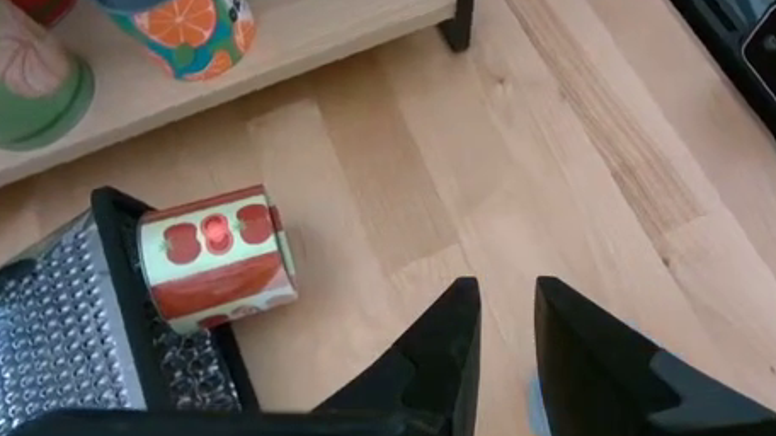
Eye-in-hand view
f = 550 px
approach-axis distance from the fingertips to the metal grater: 102 millimeters
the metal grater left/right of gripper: left
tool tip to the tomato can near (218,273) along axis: 126 millimeters
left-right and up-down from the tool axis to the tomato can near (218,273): 117 millimeters to the left, 60 millimeters down
